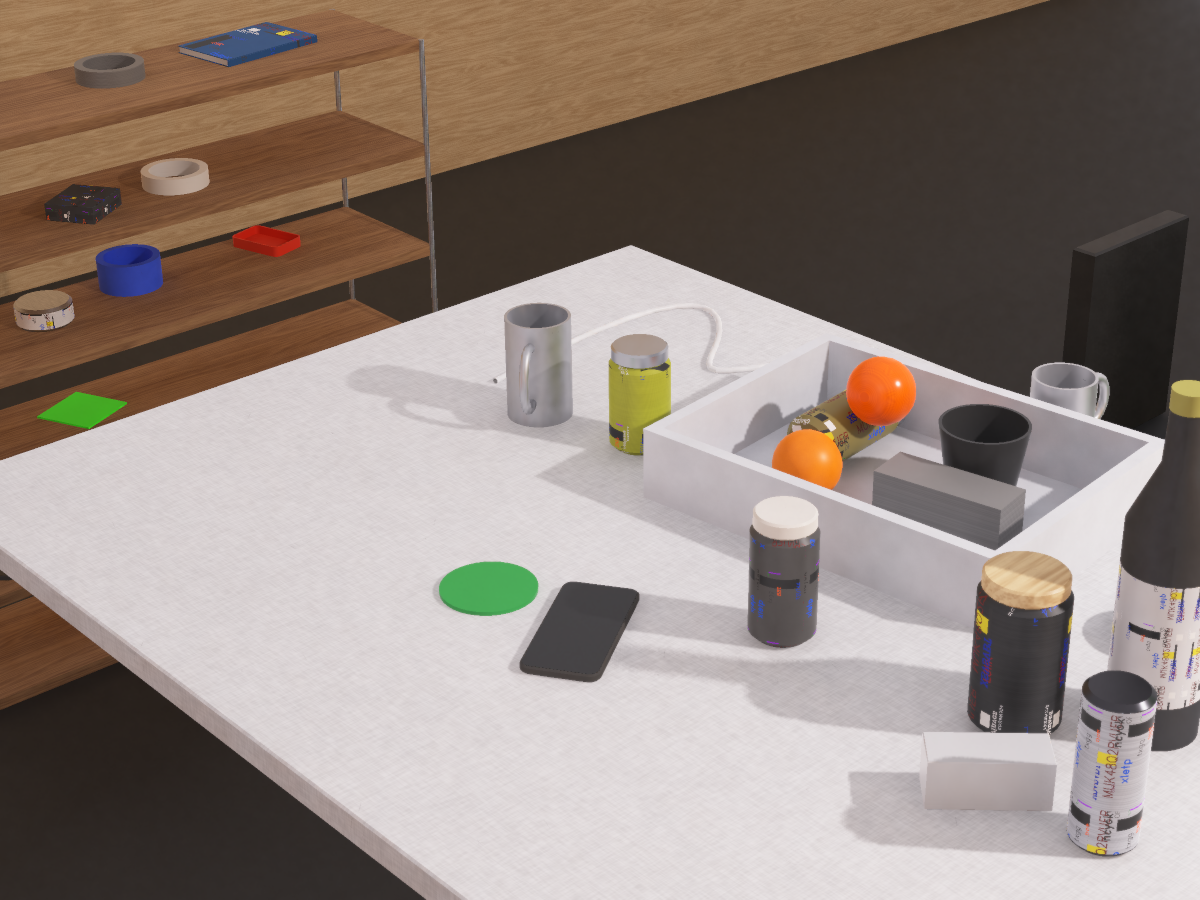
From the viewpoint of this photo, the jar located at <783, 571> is 5.8 feet away.
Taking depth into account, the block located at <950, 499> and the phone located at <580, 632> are 1.2 feet apart.
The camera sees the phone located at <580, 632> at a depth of 6.0 feet.
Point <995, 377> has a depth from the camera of 13.6 feet.
